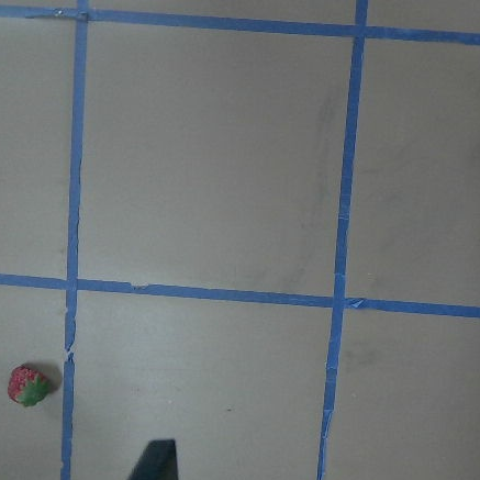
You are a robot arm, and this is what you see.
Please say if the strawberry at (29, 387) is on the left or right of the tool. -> Left
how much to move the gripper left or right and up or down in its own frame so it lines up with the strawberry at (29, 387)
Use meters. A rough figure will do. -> Left by 0.25m, then down by 0.08m
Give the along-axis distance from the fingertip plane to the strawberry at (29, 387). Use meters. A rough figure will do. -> 0.28m
